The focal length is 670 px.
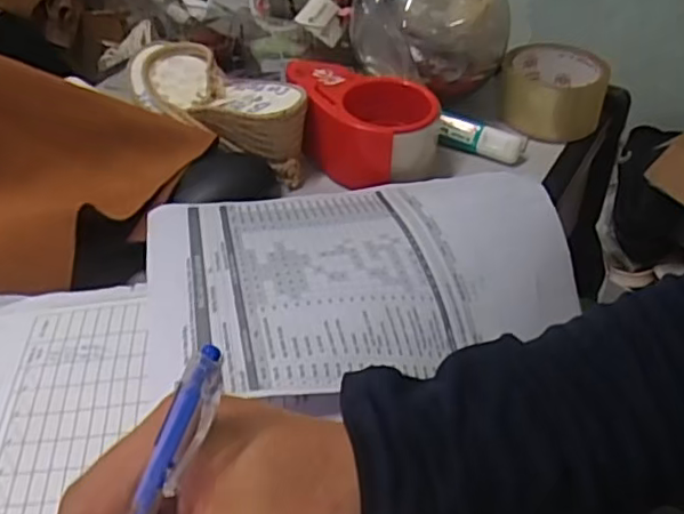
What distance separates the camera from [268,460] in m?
0.232

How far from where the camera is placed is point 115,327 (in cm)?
36.5

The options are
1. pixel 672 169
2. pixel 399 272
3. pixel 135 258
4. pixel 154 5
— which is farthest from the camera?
pixel 672 169

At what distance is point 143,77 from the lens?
0.599m

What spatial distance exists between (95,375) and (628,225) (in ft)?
3.124

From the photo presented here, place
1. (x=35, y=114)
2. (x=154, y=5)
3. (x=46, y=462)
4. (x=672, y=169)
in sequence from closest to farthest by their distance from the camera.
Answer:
(x=46, y=462), (x=35, y=114), (x=154, y=5), (x=672, y=169)

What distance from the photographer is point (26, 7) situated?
138.3cm

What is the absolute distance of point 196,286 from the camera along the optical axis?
15.01 inches

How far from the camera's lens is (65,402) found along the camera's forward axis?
330 millimetres

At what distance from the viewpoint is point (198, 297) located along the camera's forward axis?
1.218 feet

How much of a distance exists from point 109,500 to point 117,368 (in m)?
0.127

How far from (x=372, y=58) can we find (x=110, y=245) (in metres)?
0.289

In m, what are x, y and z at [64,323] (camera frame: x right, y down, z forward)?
(-0.147, 0.035, 0.368)

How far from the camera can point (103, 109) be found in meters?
0.505

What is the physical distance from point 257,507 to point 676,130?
115.5 centimetres

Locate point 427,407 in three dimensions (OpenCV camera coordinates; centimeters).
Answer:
(3.5, 6.0, 27.0)

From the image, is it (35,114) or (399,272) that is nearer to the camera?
(399,272)

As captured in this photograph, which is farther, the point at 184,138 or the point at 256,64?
the point at 256,64

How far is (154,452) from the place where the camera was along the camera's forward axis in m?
0.225

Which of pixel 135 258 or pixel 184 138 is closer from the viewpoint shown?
pixel 135 258

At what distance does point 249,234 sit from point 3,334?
0.146 metres

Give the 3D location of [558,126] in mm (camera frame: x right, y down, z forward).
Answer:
(190, -114, 570)

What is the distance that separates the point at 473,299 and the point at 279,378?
136 mm
